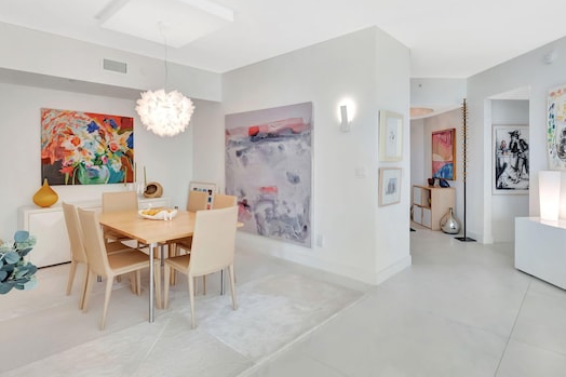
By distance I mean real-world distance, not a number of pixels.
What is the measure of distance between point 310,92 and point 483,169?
3064 millimetres

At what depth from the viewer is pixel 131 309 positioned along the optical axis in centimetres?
286

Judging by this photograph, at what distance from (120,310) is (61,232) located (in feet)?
6.03

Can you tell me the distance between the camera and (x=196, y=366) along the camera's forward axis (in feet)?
6.91

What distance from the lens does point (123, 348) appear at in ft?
7.49

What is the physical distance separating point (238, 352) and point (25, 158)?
3735 millimetres

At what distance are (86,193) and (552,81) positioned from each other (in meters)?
6.01

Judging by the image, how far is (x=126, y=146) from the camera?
4903 mm

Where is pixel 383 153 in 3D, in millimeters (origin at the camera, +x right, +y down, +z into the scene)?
(1066, -372, 3504)

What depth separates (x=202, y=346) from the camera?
2328mm

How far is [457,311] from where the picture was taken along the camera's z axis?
2870 mm

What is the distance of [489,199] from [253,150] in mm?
3677

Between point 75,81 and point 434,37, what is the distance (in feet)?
13.6

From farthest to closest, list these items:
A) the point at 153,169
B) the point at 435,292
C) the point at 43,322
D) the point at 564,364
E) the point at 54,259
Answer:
the point at 153,169 → the point at 54,259 → the point at 435,292 → the point at 43,322 → the point at 564,364

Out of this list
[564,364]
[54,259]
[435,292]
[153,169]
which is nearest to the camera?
[564,364]

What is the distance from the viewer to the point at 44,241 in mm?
3893

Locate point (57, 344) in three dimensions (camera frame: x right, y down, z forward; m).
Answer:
(-1.58, 1.09, 2.33)

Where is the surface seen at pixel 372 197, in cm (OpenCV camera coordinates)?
(92, 8, 346)

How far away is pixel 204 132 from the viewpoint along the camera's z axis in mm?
5455

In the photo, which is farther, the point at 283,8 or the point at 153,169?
the point at 153,169

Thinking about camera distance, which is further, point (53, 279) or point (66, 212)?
point (53, 279)

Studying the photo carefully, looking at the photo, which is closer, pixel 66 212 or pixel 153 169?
pixel 66 212

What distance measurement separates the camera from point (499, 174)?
201 inches
